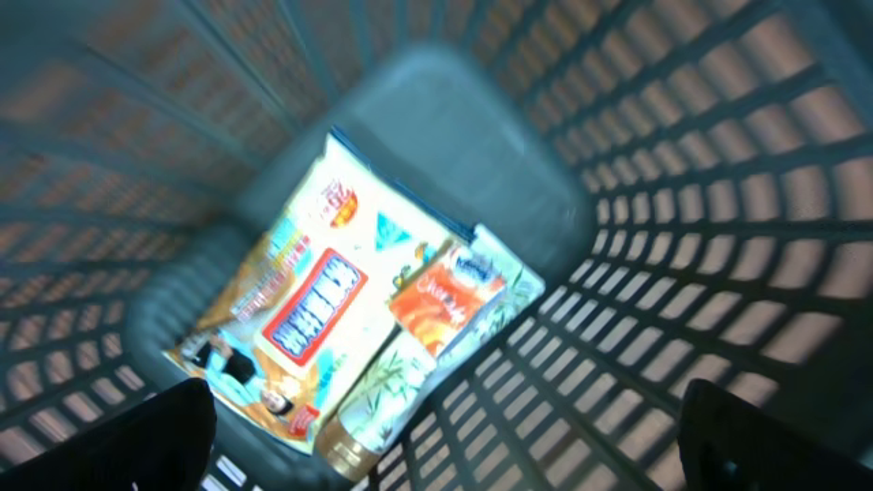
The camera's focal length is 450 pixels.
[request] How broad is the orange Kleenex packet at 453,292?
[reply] 5.0cm
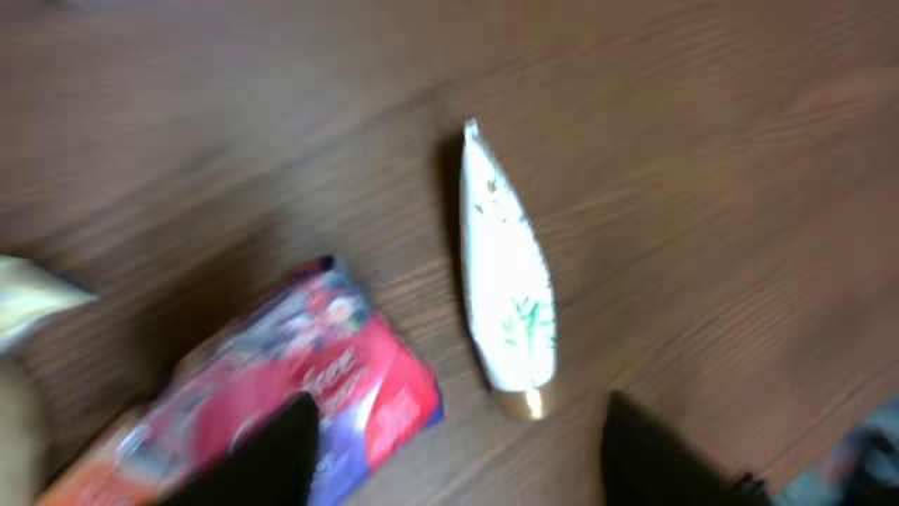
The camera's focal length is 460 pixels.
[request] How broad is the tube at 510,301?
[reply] 5.7cm
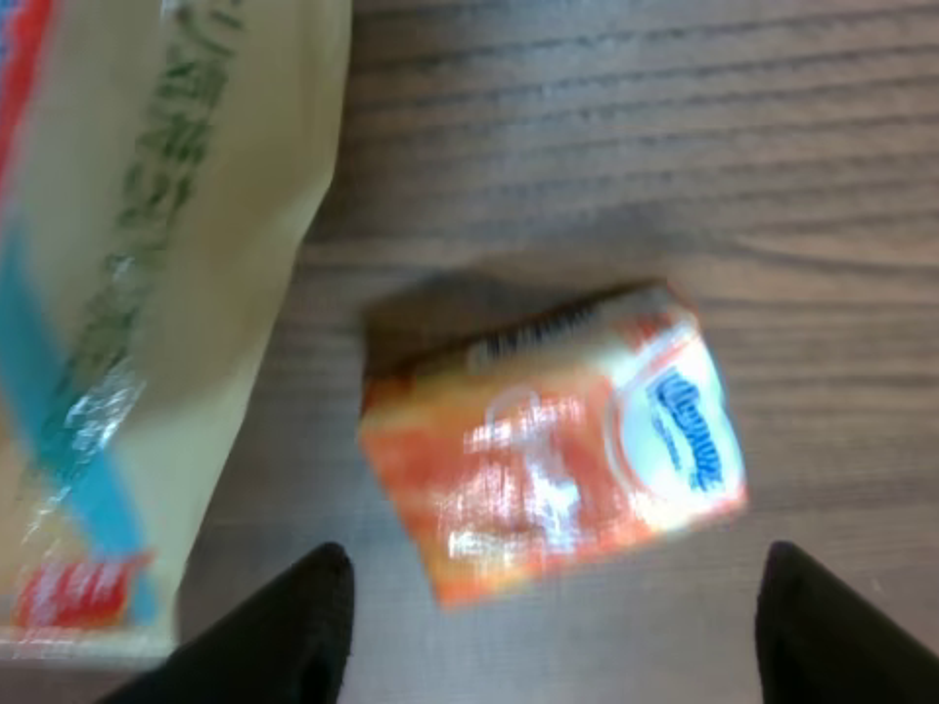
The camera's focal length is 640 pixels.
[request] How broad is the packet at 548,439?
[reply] 7.1cm
